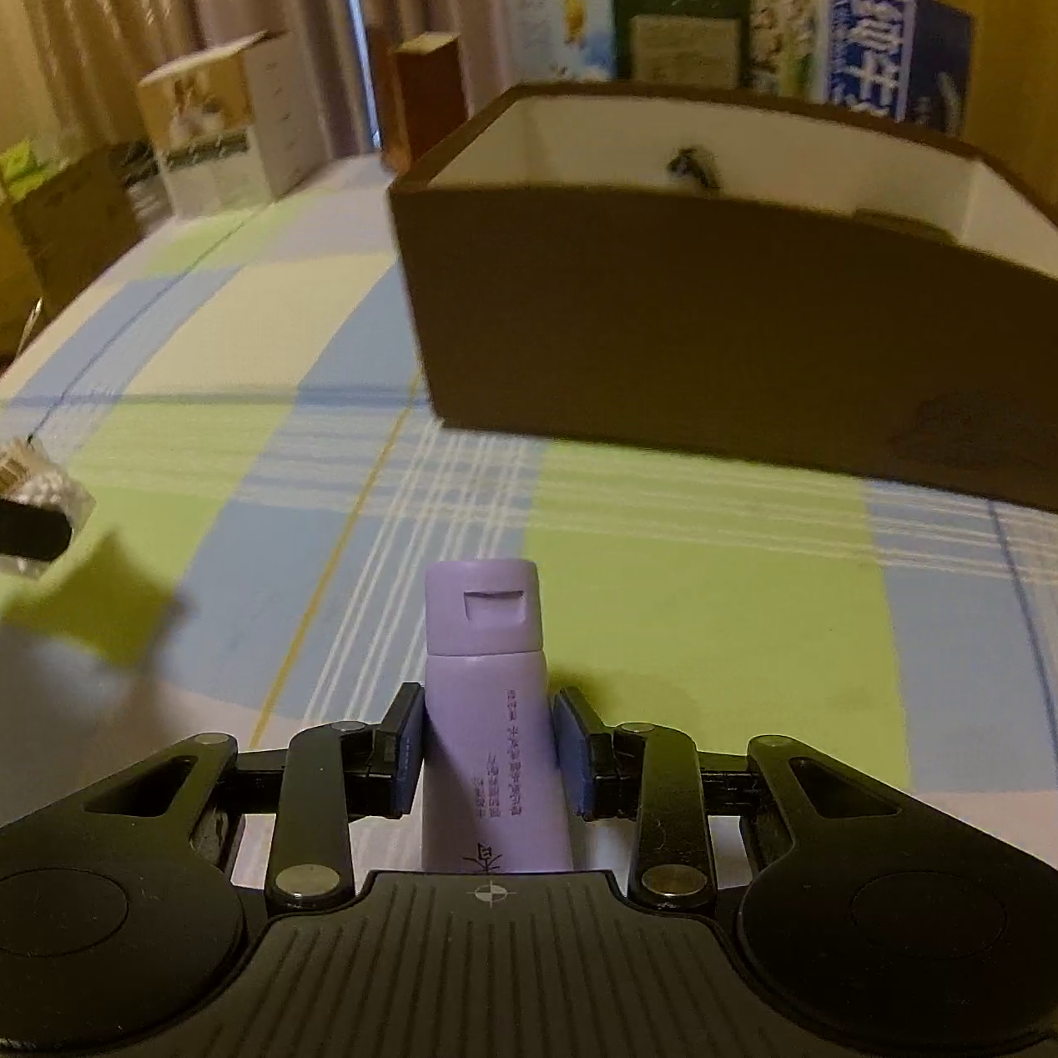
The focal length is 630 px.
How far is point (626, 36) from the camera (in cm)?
33.5
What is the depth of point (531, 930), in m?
0.051
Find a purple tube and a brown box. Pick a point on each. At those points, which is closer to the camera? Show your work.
Purple tube: pixel (493, 799), depth ≈ 11.8 cm
Brown box: pixel (43, 246), depth ≈ 87.2 cm
Depths: 11.8 < 87.2
Closer to the camera: purple tube
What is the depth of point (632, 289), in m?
0.212
